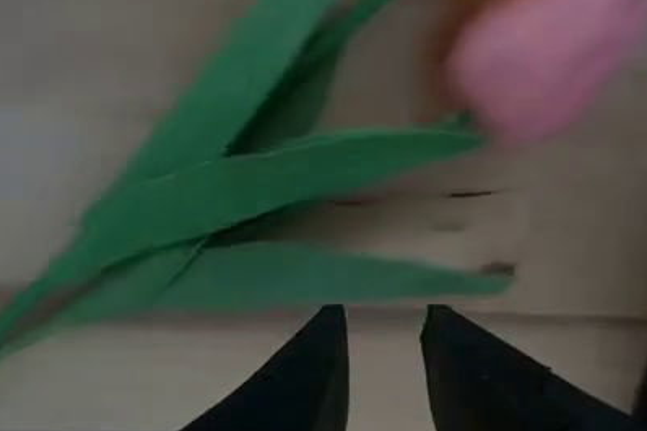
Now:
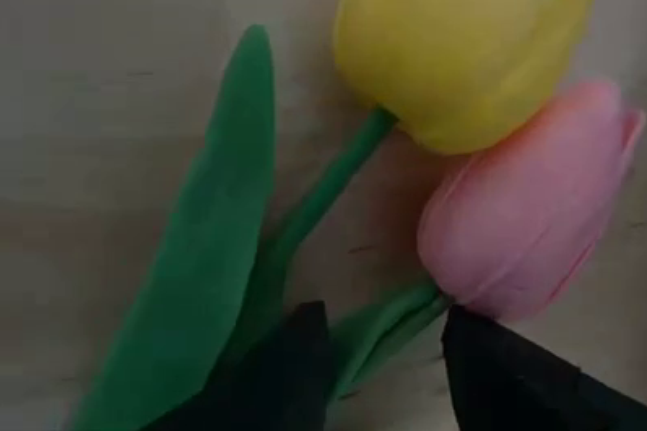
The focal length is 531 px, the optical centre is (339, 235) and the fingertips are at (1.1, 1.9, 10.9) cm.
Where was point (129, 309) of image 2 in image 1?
[203, 76]
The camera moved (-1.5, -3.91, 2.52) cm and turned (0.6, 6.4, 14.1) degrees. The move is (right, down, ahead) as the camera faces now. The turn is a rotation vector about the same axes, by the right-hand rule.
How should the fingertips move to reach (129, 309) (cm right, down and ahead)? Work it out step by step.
In image 1: (203, 76)
Lens distortion: small
Corrected for the turn = (203, 76) rotated by (-0.6, -6.4, -14.1) degrees = (103, 122)
Shift in y = 122 - 309 = -187 px
Pixels from centre = 122 - 235 = -113 px
Depth = (focal length · move down - pixels from centre · move ahead) / shift = (531 · (-3.91) - (-113) · 2.52) / (-187) = (-2076.21 - (-284.76)) / (-187) = -1791.45 / (-187) = 9.6 cm
Right of the camera = (x - centre x) · depth / focal length = (129 - 339) · 9.6 / 531 = -3.8 cm
Down from the camera = (y - centre y) · depth / focal length = (309 - 235) · 9.6 / 531 = 1.3 cm
From the fingertips = (right, down, depth) - fingertips = (-3.8, 1.3, 9.6) - (1.1, 1.9, 10.9) = (-4.9, -0.6, -1.3) cm
Would the fingertips close on that exact spot? maybe
